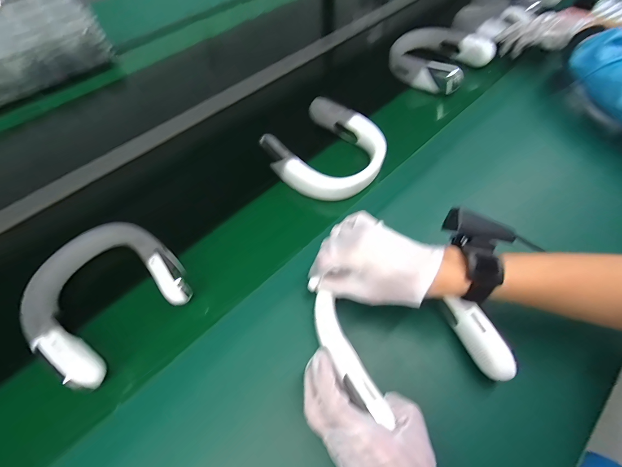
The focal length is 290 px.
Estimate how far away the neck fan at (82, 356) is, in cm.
40.0
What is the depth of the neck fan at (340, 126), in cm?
52.5
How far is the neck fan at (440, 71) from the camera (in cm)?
70.2
